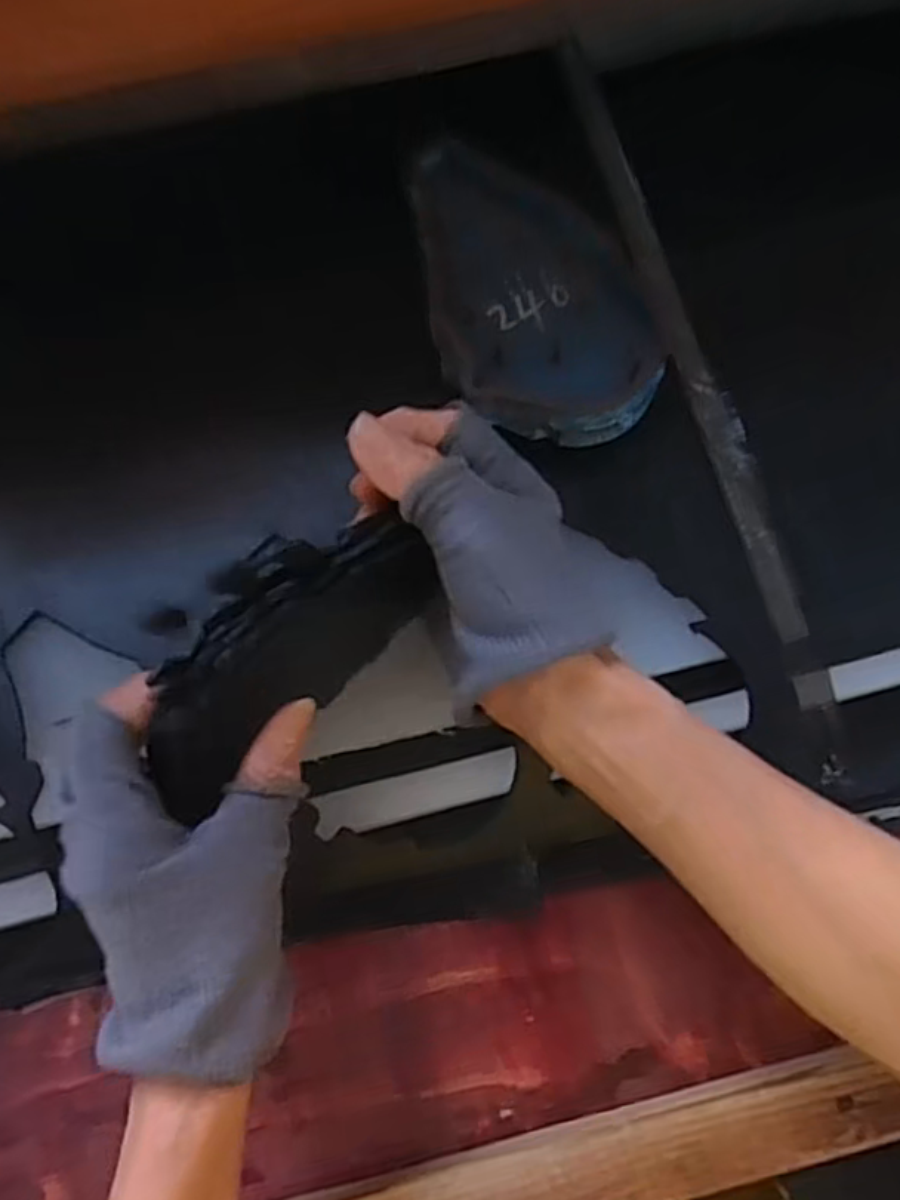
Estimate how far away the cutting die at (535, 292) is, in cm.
39.2
